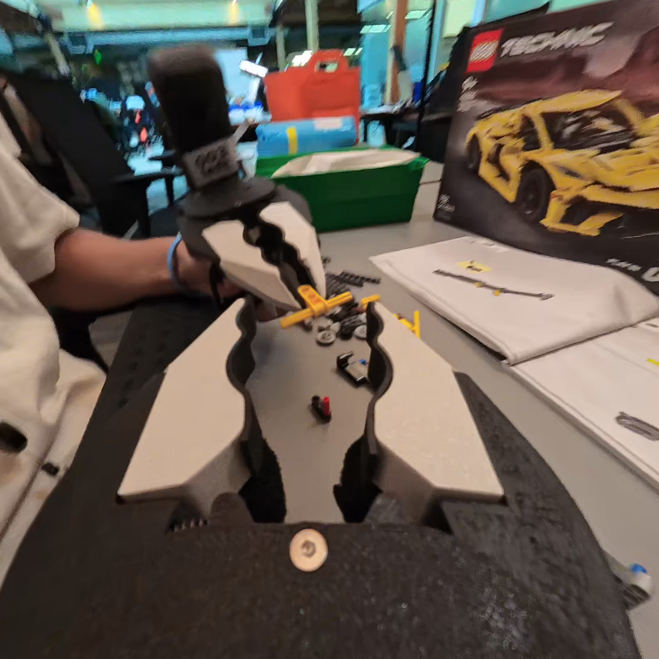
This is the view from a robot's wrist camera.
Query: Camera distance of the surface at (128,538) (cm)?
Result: Approx. 5.2 cm.
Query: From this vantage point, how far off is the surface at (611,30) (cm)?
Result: Approx. 34.3 cm.
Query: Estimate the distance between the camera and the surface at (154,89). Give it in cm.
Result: Approx. 18.2 cm.
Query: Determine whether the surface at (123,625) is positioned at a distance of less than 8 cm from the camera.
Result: Yes.
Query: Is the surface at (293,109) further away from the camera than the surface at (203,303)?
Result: Yes.
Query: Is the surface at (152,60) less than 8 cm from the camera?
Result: No.
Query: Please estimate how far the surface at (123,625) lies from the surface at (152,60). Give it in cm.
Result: Approx. 24.5 cm.
